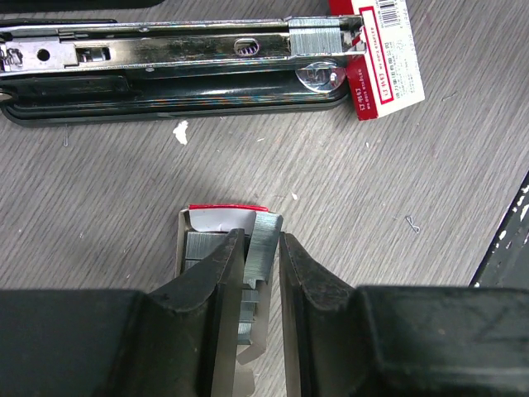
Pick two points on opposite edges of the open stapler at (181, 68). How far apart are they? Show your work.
Physical size ≈ 3.8 cm
Endpoints: (181, 23), (183, 115)
Apparent size = sqrt((183 - 181)^2 + (115 - 23)^2) = 92 px
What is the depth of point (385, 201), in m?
0.179
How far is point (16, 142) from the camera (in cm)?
13.2
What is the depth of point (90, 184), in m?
0.140
